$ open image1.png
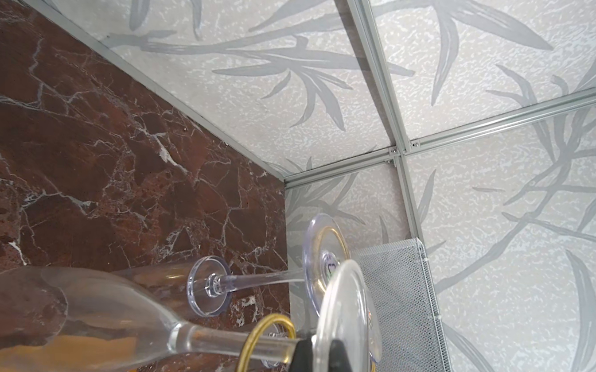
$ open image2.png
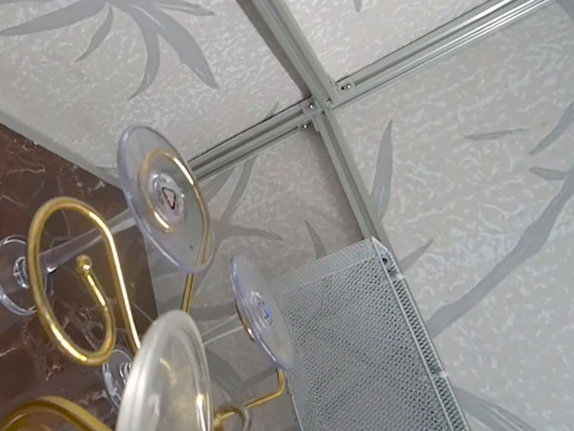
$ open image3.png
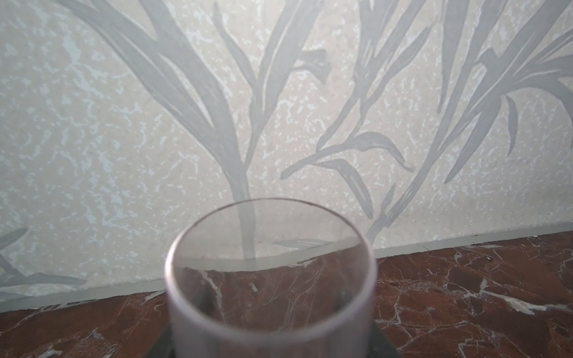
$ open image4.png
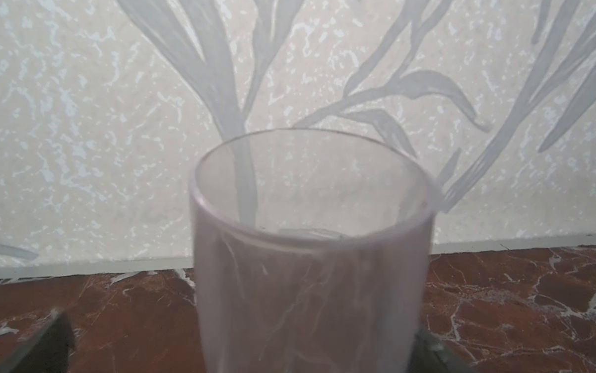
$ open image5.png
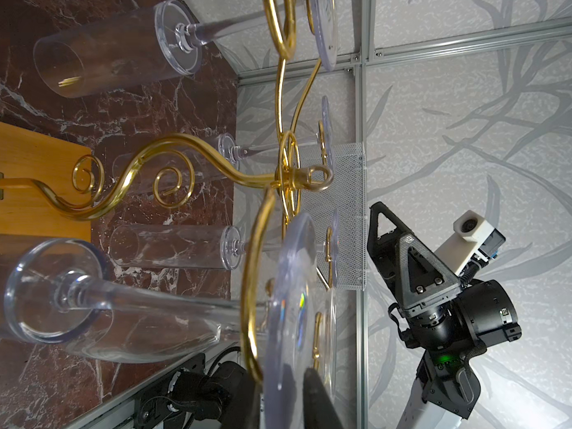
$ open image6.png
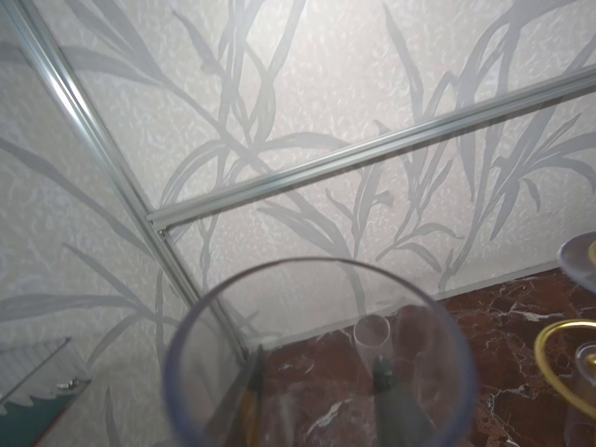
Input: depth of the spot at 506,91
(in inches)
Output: The photo places the spot at 506,91 at a depth of 17.8 inches.
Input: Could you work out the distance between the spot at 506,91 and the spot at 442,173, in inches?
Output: As the crow flies, the spot at 506,91 to the spot at 442,173 is 7.1 inches.
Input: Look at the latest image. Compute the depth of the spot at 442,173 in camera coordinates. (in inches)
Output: From where the picture was taken, the spot at 442,173 is about 20.5 inches away.
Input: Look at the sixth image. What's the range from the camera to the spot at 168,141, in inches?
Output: The depth of the spot at 168,141 is 20.4 inches.
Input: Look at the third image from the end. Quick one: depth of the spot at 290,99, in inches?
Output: Looking through the camera, the spot at 290,99 is about 13.5 inches away.
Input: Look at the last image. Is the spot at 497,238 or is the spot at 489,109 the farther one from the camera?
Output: Of the spot at 497,238 and the spot at 489,109, the one with the larger depth is the spot at 497,238.
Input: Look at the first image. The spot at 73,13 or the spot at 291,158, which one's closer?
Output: When the spot at 291,158 and the spot at 73,13 are compared by distance to the camera, the closer is the spot at 73,13.
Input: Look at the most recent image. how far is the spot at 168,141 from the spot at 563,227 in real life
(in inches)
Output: The distance separating the spot at 563,227 and the spot at 168,141 is roughly 35.8 inches.
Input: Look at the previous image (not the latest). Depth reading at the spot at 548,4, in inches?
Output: Looking through the camera, the spot at 548,4 is about 25.9 inches away.
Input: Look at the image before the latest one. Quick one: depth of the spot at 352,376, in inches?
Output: The estimated depth of the spot at 352,376 from the camera is 29.3 inches.
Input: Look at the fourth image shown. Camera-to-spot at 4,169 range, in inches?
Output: The photo places the spot at 4,169 at a depth of 11.9 inches.
